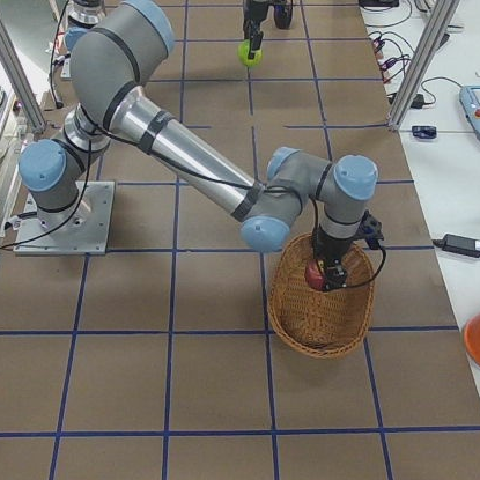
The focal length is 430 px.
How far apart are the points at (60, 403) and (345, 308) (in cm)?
72.1
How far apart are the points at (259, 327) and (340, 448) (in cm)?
32.3
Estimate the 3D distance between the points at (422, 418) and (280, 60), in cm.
130.3
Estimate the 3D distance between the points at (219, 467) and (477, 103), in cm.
152.9
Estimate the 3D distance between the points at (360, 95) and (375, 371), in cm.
99.6
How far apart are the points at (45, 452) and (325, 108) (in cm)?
132.5
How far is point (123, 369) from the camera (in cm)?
102.1
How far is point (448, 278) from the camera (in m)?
1.221
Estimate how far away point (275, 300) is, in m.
1.044
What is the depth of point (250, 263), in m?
1.161
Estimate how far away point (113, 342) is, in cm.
105.4
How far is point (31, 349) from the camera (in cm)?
104.2
